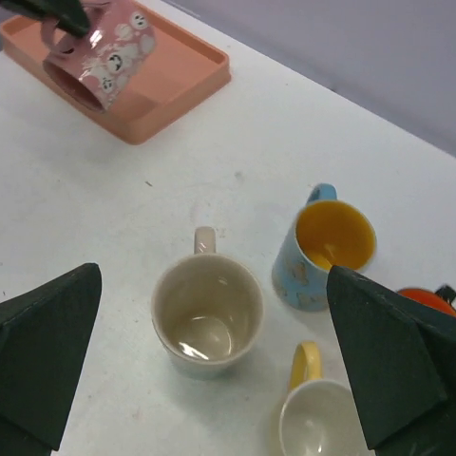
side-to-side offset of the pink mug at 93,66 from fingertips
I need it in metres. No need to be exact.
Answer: Close to 0.14 metres to the left.
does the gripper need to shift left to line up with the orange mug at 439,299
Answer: nope
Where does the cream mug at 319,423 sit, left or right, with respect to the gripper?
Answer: Right, judging by the image.
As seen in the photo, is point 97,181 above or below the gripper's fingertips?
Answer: In the photo, point 97,181 is above the gripper's fingertips.
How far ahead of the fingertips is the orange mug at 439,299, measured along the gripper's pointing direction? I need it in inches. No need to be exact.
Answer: Around 4 inches forward.
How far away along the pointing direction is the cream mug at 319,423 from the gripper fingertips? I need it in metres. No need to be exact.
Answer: Approx. 0.01 metres.
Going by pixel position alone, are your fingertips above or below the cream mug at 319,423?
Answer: In the photo, the fingertips are above the cream mug at 319,423.
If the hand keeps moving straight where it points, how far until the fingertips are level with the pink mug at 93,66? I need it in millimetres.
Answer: Still 320 millimetres.
